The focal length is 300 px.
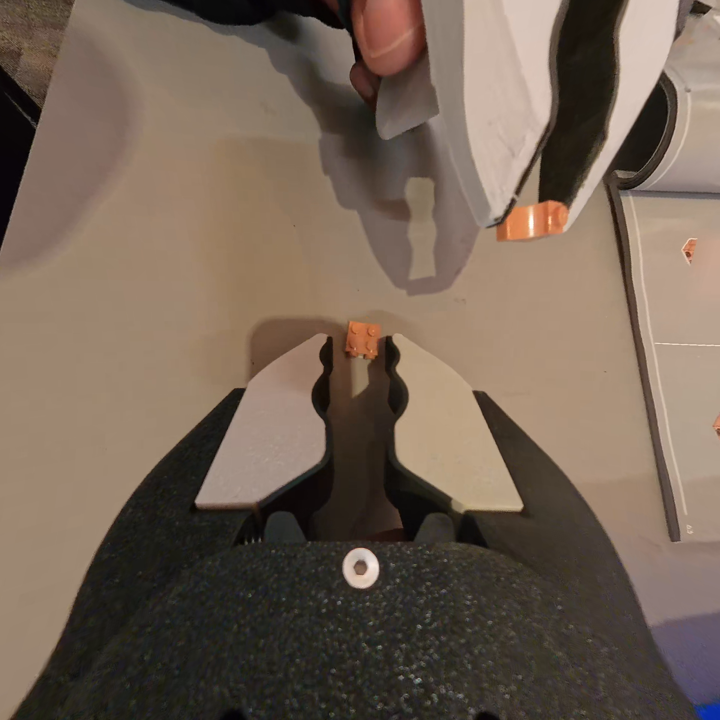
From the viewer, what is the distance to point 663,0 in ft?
0.245

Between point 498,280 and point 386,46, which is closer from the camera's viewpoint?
point 386,46

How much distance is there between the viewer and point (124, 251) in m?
0.149

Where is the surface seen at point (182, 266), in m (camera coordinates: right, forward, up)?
(-0.088, 0.150, 0.047)

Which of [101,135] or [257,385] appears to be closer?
[257,385]

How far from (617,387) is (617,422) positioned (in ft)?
0.059

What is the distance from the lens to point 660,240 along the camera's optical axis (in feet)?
0.551

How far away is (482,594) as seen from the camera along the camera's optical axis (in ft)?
0.154

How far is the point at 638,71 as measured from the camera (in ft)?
0.245

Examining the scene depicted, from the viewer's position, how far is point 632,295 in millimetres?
163

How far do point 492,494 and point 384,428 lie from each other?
0.078m

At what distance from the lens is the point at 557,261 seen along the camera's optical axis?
0.166 meters

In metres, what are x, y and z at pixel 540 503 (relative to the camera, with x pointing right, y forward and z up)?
(0.038, 0.064, -0.030)

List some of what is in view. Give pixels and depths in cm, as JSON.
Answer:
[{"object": "small square orange-brown plate", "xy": [362, 338], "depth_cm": 14.5}]

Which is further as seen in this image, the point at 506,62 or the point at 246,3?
the point at 246,3

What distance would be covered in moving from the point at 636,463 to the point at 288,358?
173mm

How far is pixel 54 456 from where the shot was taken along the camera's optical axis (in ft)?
0.422

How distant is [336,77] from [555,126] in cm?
15.6
